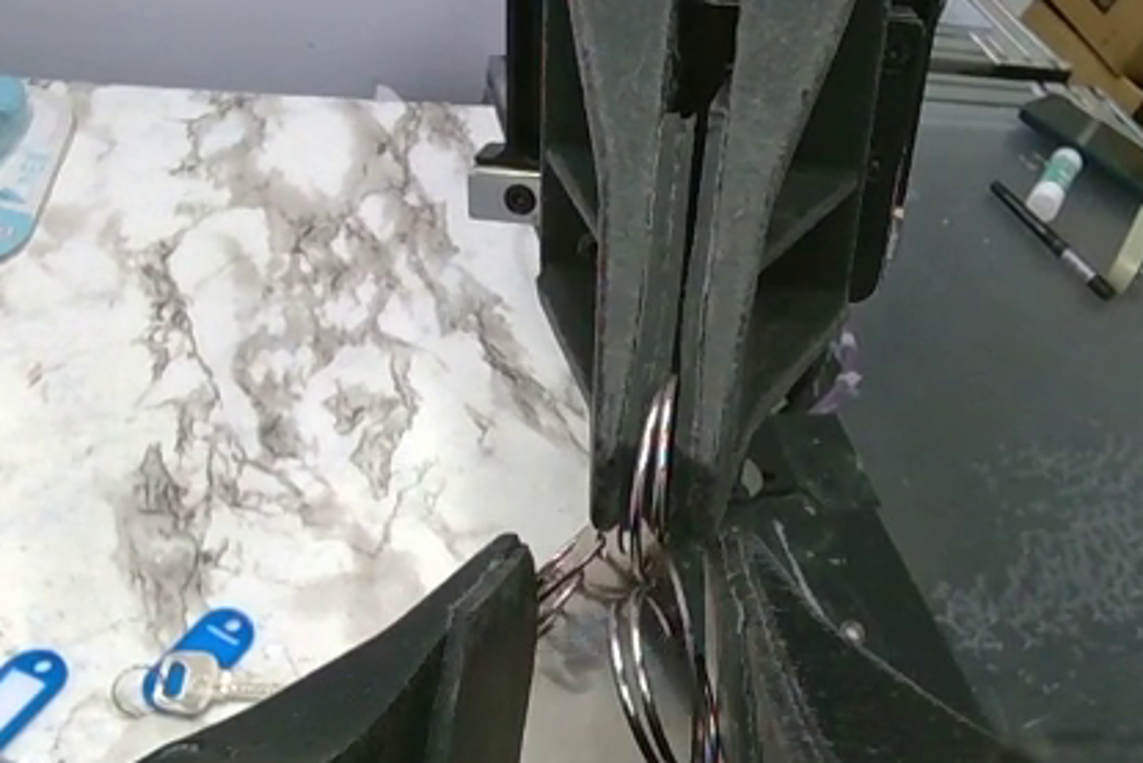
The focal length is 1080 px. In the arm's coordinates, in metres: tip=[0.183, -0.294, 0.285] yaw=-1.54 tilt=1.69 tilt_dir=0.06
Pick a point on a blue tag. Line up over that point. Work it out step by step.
Blue tag: at (34, 676)
Going straight down, the gripper lands at: (619, 556)
Gap right in the image ≈ -0.168 m
Gap up in the image ≈ 0.125 m (measured in the arm's xy plane; from this camera angle, the point appears below the landing spot)
Image right, in the arm's axes = (cos(yaw), sin(yaw)) = (cos(-1.54), sin(-1.54)) = (0.031, -1.000)
Image up, in the arm's axes = (-sin(yaw), cos(yaw)) = (1.000, 0.031)
Move = gap right × image right + gap up × image up = -0.168 × (0.031, -1.000) + 0.125 × (1.000, 0.031) = (0.120, 0.172) m
Target = tip + move = (0.183, -0.294) + (0.120, 0.172) = (0.303, -0.122) m
Length of the move = √(0.120² + 0.172²) = 0.210 m
Lined up before the move (within 0.02 m)? 0.210 ≥ 0.02, so no
